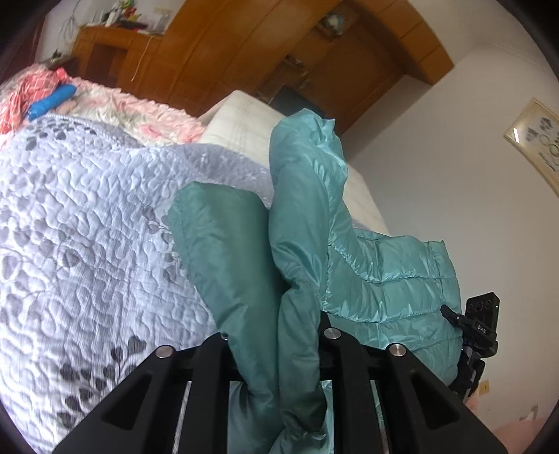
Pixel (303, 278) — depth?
It's about 8.8 centimetres away.
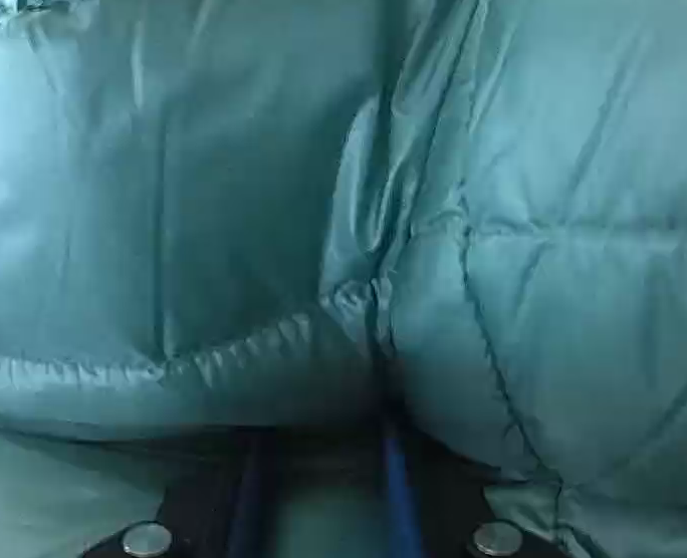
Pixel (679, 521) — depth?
It's about 8.0 centimetres away.
